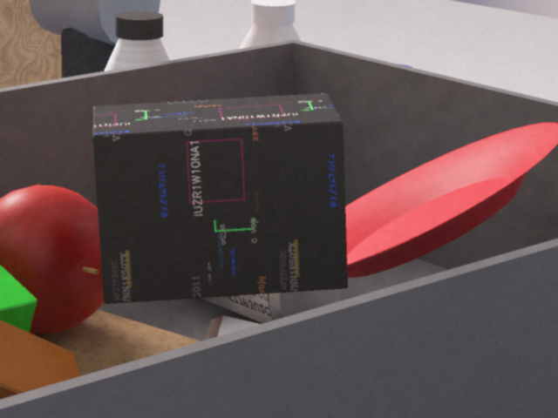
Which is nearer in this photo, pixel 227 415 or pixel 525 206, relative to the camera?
pixel 227 415

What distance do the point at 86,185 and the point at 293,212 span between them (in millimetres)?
288

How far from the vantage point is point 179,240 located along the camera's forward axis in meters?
0.89

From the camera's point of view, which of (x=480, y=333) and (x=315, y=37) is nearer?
(x=480, y=333)

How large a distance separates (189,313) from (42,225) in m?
0.16

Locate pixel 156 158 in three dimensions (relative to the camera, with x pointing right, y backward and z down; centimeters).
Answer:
(-5.6, -87.8, -2.3)

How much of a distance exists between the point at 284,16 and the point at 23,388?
1.855 ft

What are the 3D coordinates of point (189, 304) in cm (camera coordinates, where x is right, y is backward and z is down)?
(-5.1, -110.1, 5.5)

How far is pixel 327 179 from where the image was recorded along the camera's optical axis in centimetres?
88.8

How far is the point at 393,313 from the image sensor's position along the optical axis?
0.77 meters

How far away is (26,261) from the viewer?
946 mm

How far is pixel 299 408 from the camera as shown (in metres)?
0.74

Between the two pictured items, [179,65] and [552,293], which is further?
[179,65]

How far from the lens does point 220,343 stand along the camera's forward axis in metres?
0.71

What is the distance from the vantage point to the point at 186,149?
87.8cm

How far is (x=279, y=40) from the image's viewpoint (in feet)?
4.23

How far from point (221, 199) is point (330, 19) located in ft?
17.99
